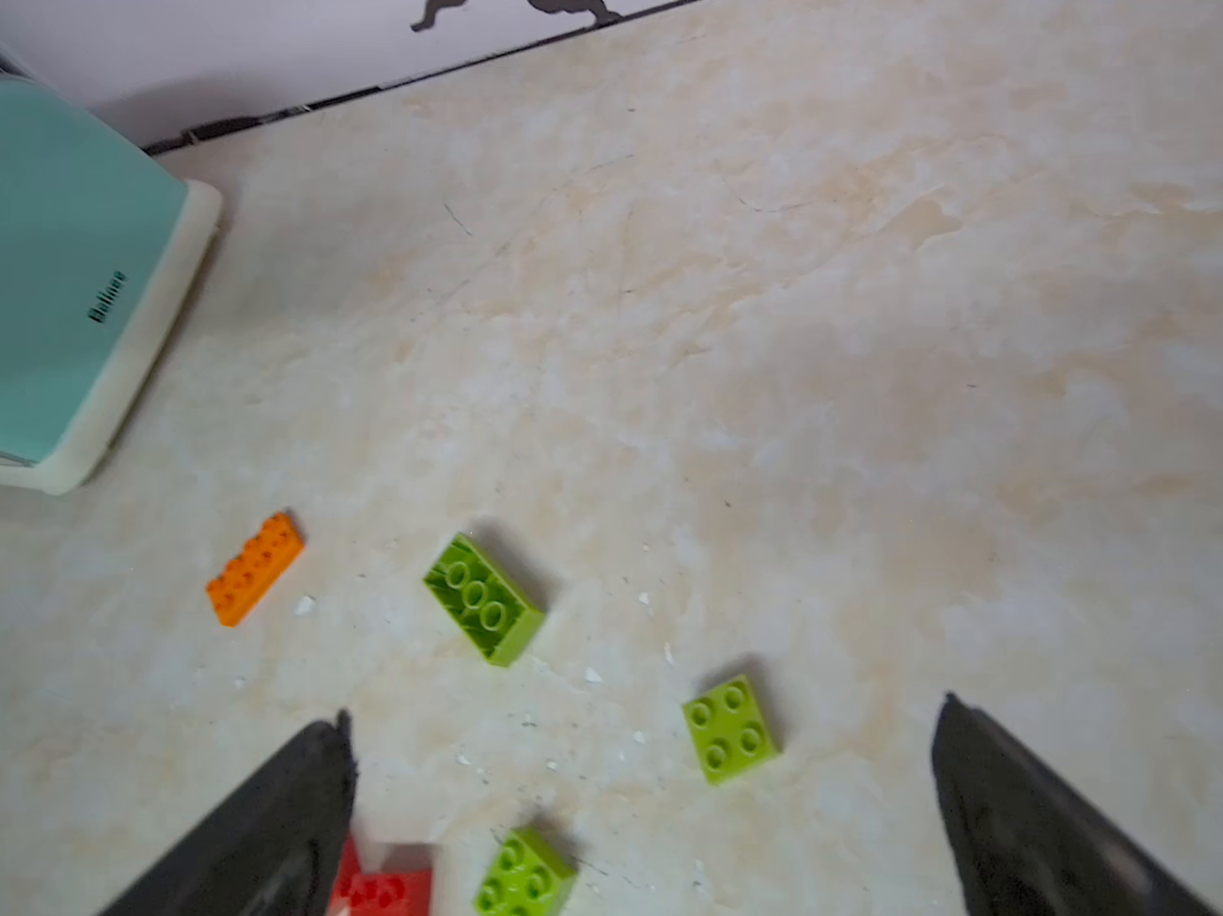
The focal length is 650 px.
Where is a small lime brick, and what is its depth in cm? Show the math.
Location: (726, 722)
Edge pixels: (694, 744), (762, 715)
Apparent span = √((762 - 694)² + (744 - 715)²) = 74 px
True span ≈ 3.2 cm
Depth = focal length × true span / apparent span = 650 × 3.2 / 74 = 28.1 cm
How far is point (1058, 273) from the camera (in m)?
0.338
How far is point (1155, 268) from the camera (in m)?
0.322
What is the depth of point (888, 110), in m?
0.418
